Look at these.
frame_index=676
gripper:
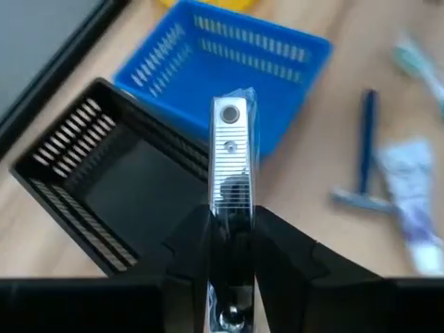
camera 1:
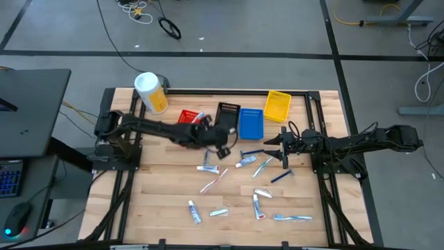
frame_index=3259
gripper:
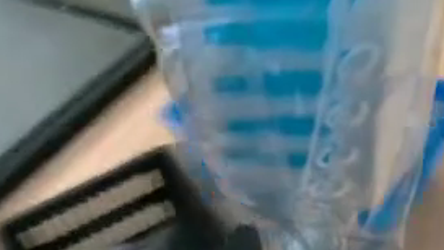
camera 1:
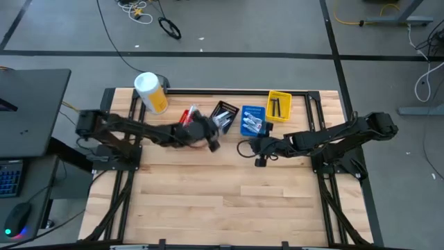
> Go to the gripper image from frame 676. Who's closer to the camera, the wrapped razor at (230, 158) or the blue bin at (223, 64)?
wrapped razor
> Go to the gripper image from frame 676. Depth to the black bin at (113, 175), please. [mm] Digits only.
281
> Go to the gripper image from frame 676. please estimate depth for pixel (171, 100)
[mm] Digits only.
304
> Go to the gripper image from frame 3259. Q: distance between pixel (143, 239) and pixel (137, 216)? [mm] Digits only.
15
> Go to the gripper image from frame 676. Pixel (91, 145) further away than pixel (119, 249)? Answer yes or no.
Yes.
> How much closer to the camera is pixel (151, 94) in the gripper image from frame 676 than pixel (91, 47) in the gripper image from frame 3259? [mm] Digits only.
1845
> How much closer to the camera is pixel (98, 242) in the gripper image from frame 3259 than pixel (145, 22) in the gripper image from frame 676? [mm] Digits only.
48
